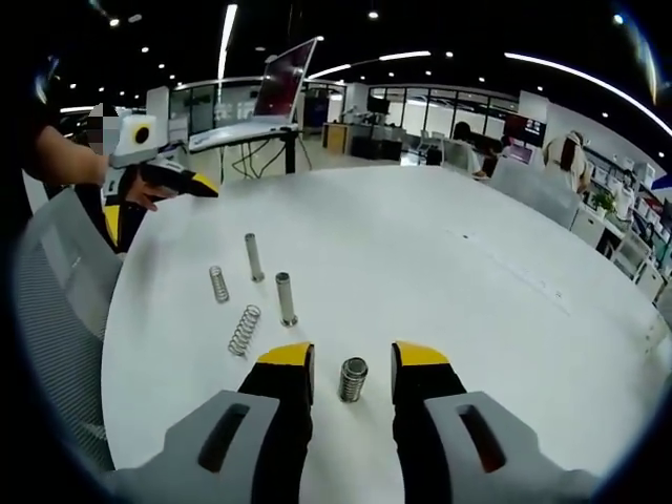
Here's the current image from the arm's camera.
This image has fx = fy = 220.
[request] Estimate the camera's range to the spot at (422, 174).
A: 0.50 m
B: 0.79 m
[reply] B
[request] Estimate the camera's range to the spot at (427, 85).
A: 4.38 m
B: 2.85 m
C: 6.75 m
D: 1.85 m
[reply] A
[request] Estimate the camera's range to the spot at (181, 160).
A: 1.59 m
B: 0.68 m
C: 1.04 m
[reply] A
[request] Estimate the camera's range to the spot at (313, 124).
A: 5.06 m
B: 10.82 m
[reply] A
